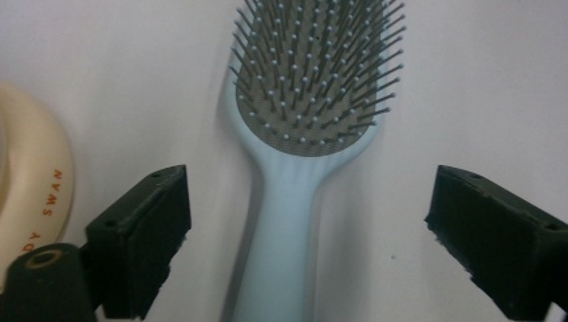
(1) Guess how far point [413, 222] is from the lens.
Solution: 0.134 metres
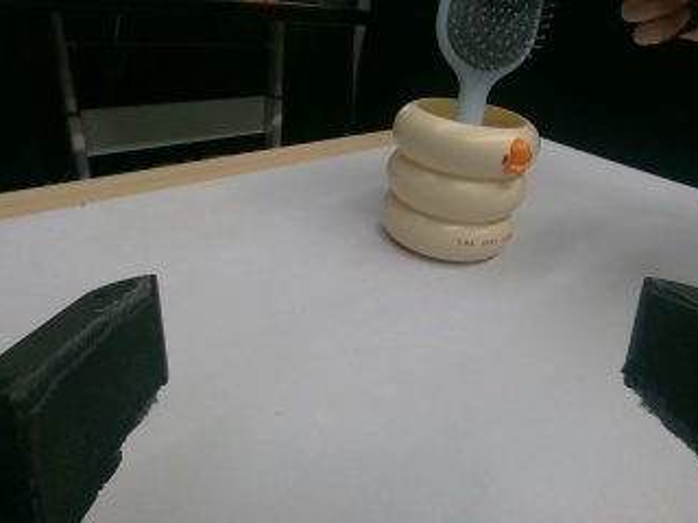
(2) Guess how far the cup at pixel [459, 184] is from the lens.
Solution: 0.313 metres
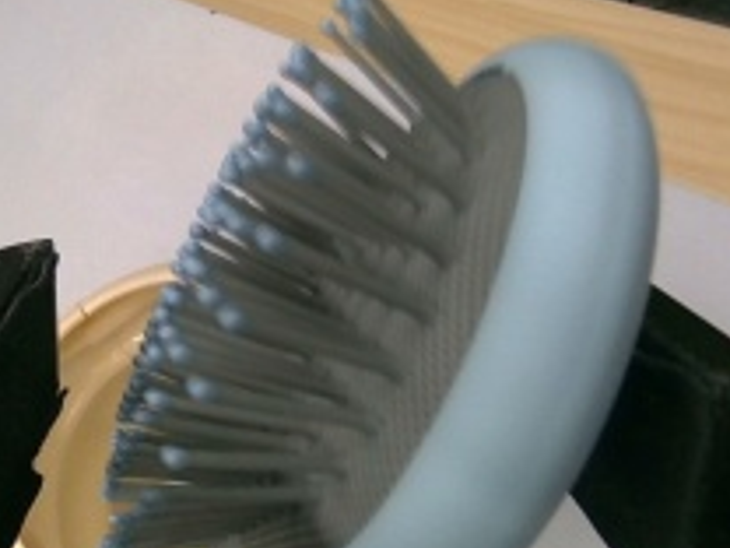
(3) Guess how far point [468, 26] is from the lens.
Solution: 0.388 metres
